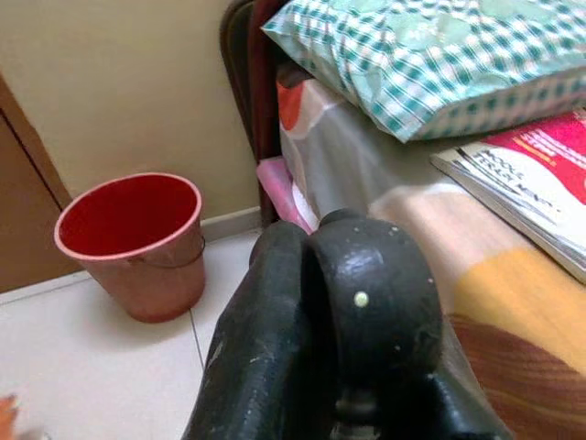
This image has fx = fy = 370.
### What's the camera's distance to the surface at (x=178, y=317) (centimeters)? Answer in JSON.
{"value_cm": 90.8}

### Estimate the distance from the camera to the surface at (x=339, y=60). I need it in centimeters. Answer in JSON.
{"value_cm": 47.5}

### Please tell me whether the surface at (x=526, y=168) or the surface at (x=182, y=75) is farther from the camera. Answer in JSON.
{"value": "surface at (x=182, y=75)"}

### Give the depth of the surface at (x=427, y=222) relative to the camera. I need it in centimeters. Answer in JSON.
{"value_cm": 38.7}

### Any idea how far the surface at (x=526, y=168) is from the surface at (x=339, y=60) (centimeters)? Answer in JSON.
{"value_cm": 25.5}

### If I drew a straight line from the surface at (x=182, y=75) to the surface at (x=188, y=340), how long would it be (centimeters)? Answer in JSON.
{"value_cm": 59.1}

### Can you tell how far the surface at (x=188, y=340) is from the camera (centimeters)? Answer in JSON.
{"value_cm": 86.7}

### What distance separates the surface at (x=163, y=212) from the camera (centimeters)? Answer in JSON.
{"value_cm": 91.8}

